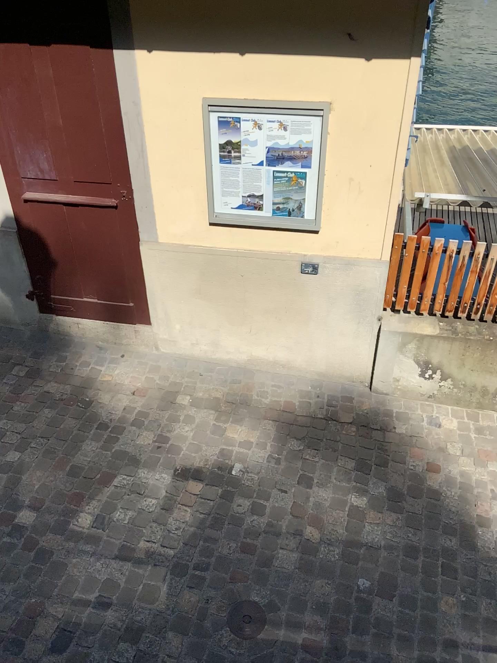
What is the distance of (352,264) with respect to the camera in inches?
137

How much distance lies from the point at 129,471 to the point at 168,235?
1.52 metres

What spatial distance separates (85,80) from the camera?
3.14 metres

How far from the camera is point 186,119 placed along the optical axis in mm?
3168

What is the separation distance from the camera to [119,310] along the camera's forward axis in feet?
13.3

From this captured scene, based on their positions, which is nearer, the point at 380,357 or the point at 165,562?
the point at 165,562

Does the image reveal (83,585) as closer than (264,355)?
Yes

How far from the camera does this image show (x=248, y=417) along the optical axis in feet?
12.5

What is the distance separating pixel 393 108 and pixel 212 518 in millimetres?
2459

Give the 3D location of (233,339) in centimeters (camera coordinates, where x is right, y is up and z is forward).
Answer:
(-12, -7, 401)

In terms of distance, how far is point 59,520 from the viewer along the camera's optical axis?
308 centimetres

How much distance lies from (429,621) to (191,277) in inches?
96.5

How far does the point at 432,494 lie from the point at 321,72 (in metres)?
2.49

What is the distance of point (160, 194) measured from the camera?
11.4ft

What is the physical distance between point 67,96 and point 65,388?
6.35 feet

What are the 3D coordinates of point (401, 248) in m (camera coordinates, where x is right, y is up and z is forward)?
(0.95, 0.51, 3.44)

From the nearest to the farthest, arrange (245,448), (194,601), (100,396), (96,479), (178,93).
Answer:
(194,601) < (178,93) < (96,479) < (245,448) < (100,396)

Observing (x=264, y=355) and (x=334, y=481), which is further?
(x=264, y=355)

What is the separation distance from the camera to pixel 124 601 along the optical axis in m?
2.72

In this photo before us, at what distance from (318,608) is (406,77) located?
271 centimetres

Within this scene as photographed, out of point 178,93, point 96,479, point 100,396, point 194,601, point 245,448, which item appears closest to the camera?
point 194,601

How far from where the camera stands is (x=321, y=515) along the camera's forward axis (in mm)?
3191

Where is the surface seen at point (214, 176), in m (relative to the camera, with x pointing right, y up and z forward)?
(-0.21, 0.93, 3.33)
